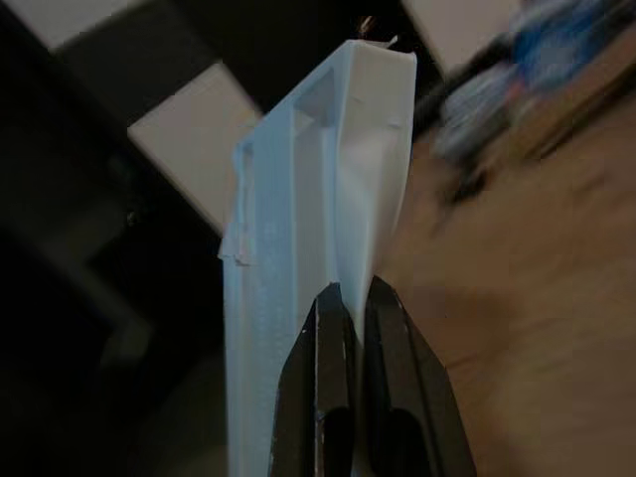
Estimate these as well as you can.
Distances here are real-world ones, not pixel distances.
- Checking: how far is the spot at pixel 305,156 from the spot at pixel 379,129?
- About 3.7 centimetres, straight-line.
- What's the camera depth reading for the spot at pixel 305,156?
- I'd say 13.4 centimetres.
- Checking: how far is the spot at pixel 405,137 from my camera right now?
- The camera is 10.4 centimetres from the spot at pixel 405,137.
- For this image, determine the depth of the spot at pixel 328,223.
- Maybe 12.4 centimetres.
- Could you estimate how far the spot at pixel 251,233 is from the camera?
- Roughly 17.5 centimetres from the viewpoint.
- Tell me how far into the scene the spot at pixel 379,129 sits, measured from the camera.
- Around 10.2 centimetres.
